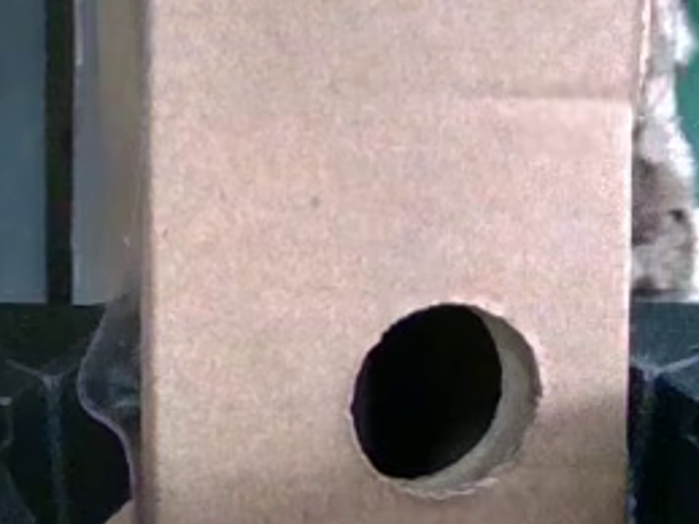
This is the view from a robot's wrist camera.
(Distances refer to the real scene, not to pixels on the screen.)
Straight-line distance, point (479, 131) to point (33, 441): 5.5 cm.
From where the picture was taken, point (479, 131) is about 11.9 cm away.
Along the camera's viewing axis, point (33, 441) is 12.0 cm out.
